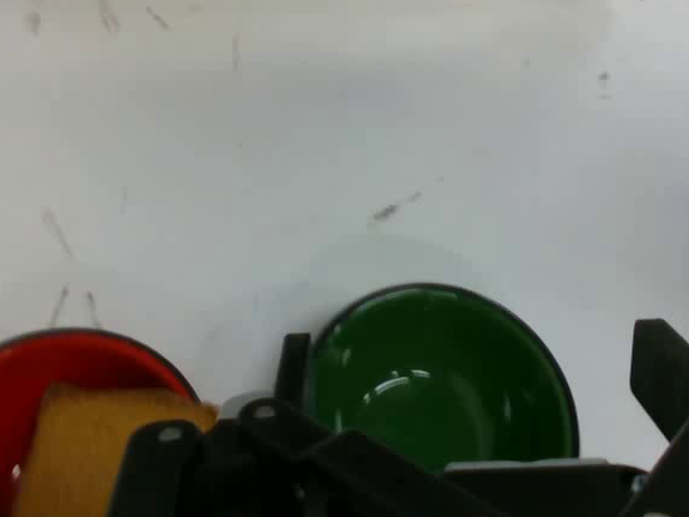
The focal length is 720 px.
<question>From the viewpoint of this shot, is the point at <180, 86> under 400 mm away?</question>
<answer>no</answer>
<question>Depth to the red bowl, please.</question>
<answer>397 mm</answer>
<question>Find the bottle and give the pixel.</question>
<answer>not in this picture</answer>
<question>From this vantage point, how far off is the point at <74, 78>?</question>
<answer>544 mm</answer>
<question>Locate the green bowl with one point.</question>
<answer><443, 371></answer>
